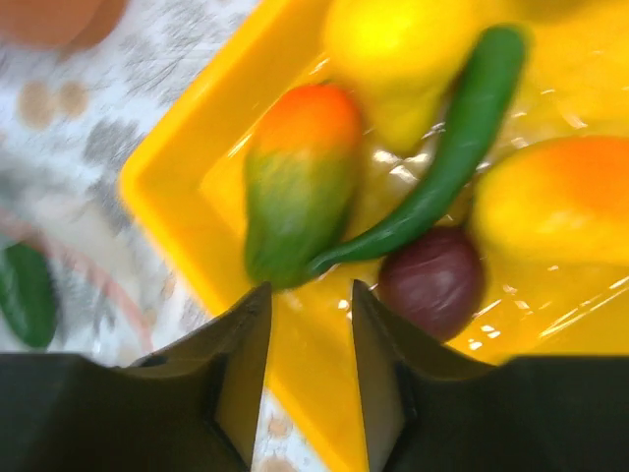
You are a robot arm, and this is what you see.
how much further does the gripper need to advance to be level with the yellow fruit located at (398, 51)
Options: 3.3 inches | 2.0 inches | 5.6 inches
3.3 inches
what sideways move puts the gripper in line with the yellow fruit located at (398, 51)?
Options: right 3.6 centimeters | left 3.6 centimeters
right 3.6 centimeters
